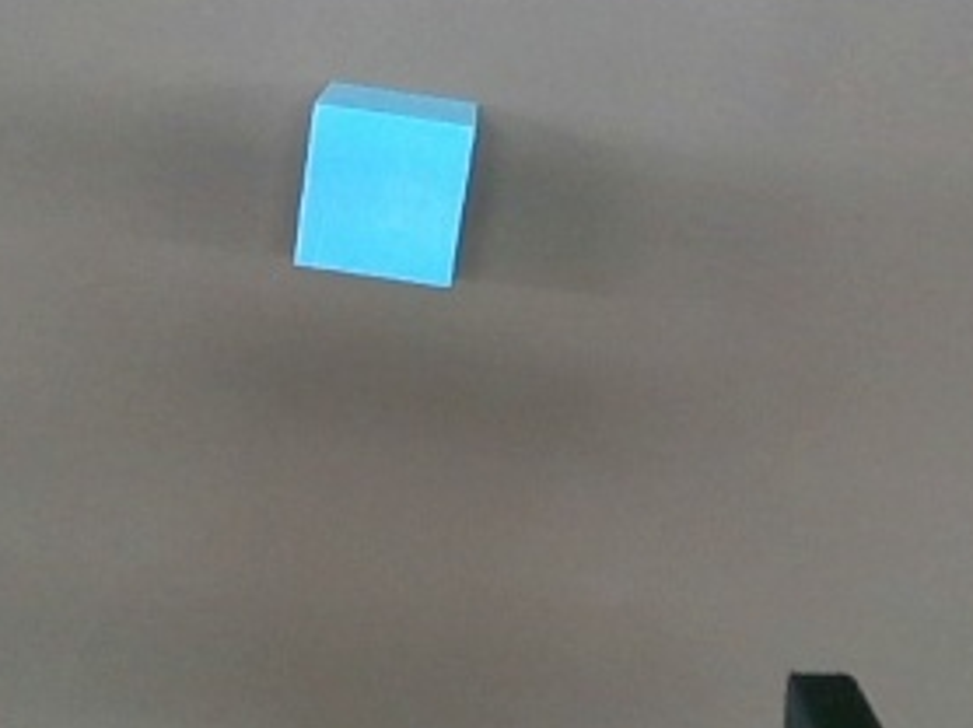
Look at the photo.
Would a 12 cm slot accommodate the blue block widthwise? Answer in JSON. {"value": true}
At what distance from the camera does the blue block appear, in cm? Answer in JSON. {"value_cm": 50.3}
